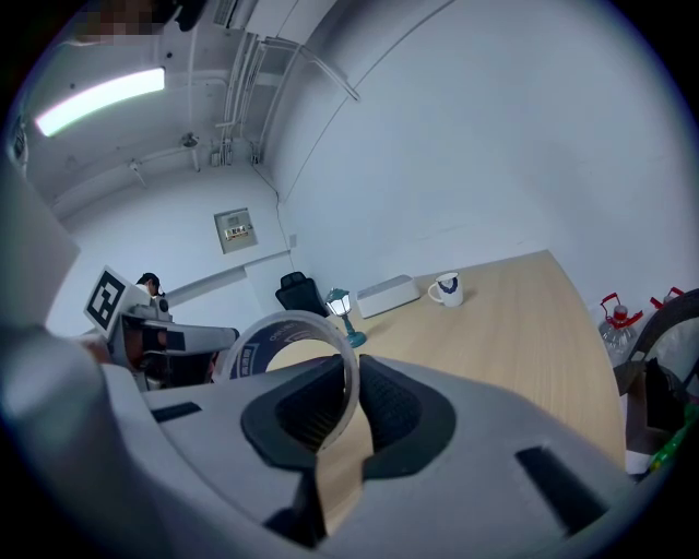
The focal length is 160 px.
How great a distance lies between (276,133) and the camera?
1.591 m

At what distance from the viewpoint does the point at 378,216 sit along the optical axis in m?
1.061

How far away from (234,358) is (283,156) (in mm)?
2271

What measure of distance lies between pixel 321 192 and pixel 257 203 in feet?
3.949

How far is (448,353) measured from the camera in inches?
11.40

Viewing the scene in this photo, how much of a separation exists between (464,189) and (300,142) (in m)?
1.562

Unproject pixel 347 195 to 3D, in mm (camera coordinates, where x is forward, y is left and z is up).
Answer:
(1197, 26, 605)

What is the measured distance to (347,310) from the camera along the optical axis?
1.589 feet

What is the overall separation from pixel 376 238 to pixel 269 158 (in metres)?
2.111

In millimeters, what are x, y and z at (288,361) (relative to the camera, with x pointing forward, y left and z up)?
(523, 221, -310)

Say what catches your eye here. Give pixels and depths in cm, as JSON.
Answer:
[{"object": "roll", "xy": [274, 340], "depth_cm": 12.3}]

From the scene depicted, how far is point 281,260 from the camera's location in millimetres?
2109

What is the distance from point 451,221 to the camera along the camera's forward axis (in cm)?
73.3

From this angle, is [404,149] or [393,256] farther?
[393,256]

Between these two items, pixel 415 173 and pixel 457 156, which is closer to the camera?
pixel 457 156

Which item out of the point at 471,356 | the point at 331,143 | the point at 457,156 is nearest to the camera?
the point at 471,356

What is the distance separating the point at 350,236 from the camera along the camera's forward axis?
133.6 centimetres

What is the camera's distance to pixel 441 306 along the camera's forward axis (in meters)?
0.497
